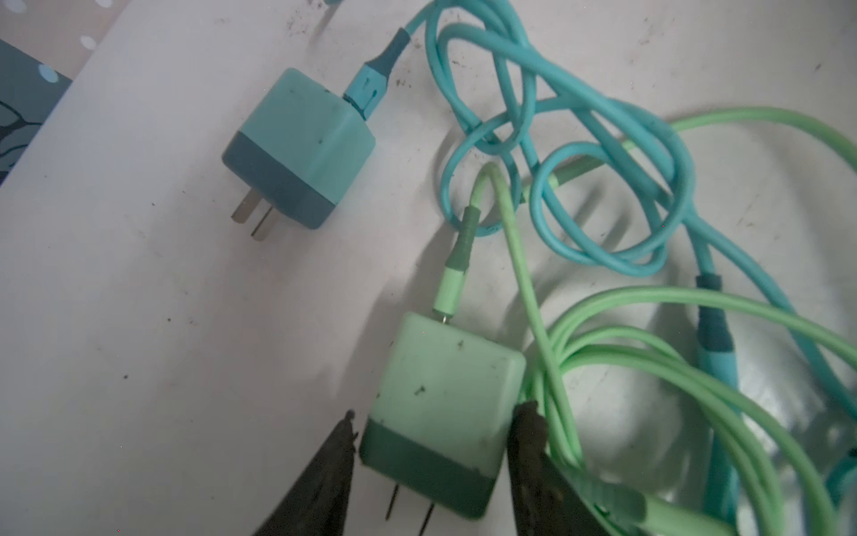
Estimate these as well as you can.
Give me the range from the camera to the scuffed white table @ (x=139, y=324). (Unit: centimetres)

14.8 centimetres

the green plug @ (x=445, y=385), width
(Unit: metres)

0.039 metres

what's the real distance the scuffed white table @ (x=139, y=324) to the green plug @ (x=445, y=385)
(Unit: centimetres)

15.8 centimetres

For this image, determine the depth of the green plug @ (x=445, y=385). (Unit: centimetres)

8.8 centimetres

